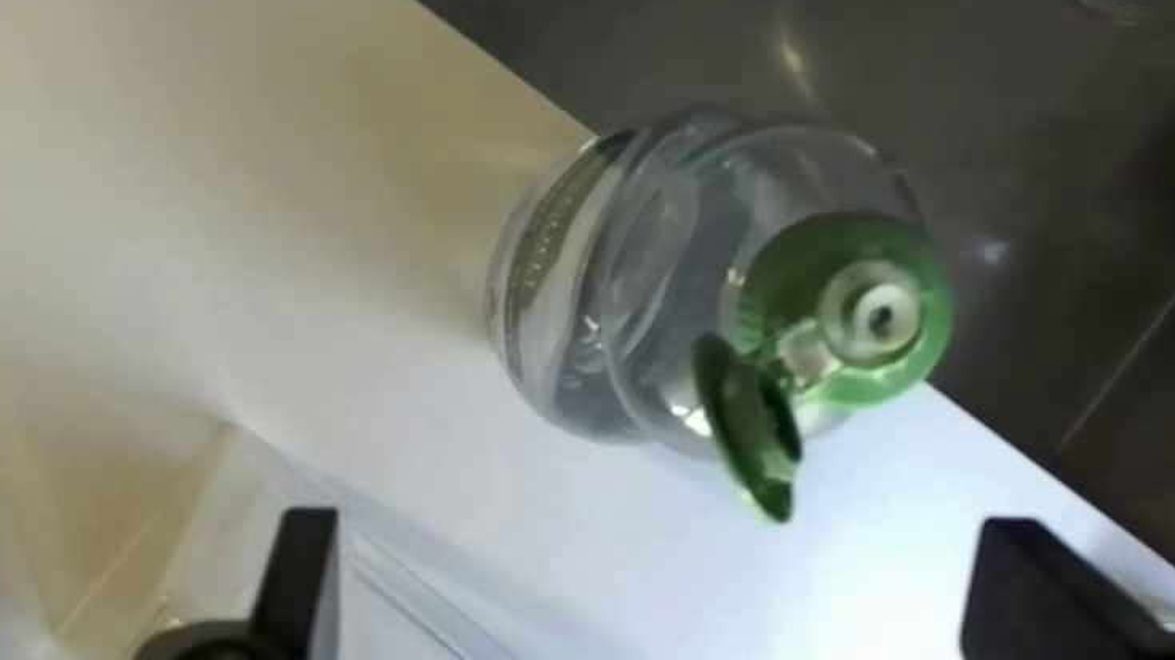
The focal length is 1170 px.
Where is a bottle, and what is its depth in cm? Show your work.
Position in the image: (716, 283)
Opposite edges: (657, 443), (795, 125)
Apparent span = sqrt((795 - 657)^2 + (443 - 125)^2) = 347 px
Actual span ≈ 6.4 cm
Distance from the camera = focal length * actual span / apparent span = 1170 * 6.4 / 347 = 21.6 cm
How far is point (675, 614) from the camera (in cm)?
42.0
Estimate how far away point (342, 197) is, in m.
0.381
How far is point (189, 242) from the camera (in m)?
0.380
